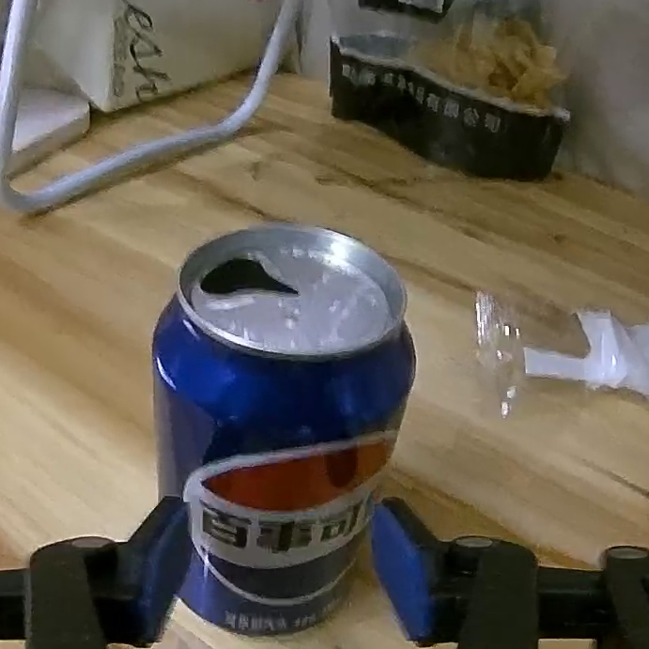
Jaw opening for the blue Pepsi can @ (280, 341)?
5.8 centimetres
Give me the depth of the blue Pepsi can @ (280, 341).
14.7 centimetres
